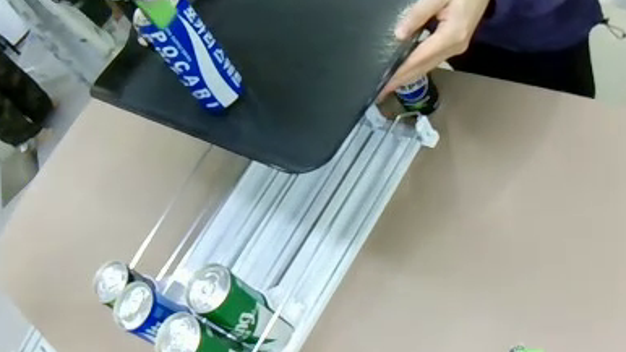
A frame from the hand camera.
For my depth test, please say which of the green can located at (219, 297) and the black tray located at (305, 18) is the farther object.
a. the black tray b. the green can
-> a
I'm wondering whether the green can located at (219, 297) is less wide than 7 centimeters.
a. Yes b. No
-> a
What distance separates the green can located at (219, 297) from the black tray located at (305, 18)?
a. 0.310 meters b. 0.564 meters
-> a
